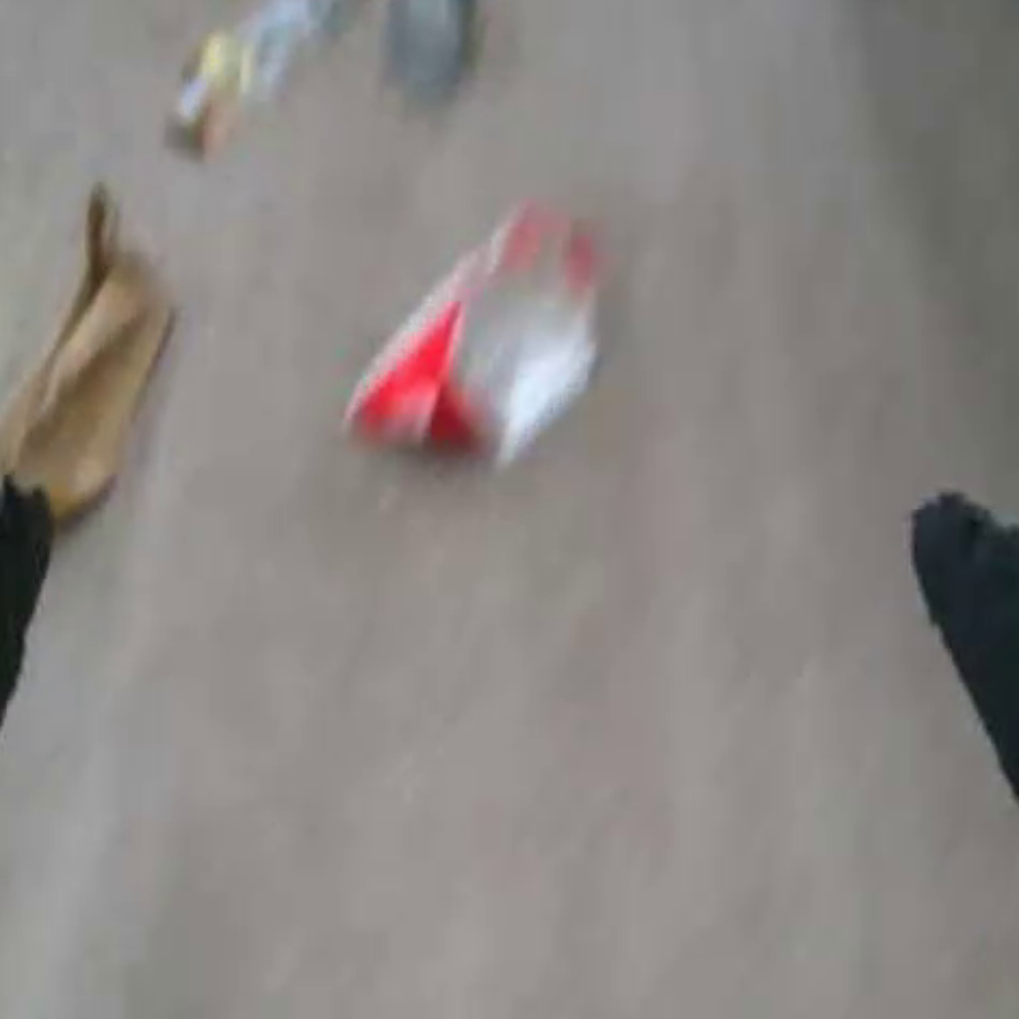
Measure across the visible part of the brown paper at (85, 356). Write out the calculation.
Actual span ≈ 6.1 cm
Edges: (52, 342), (146, 381)
Span in the image = √((146 − 52)² + (381 − 342)²) = 102 px
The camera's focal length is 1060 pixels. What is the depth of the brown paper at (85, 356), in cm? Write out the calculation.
Depth = focal length × actual span / span in the image = 1060 × 6.1 / 102 = 63.4 cm
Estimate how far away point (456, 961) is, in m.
0.465
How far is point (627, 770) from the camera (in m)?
0.496
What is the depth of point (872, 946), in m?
0.438
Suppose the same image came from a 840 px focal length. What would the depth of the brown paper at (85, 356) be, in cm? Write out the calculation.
Depth = focal length × actual span / span in the image = 840 × 6.1 / 102 = 50.2 cm
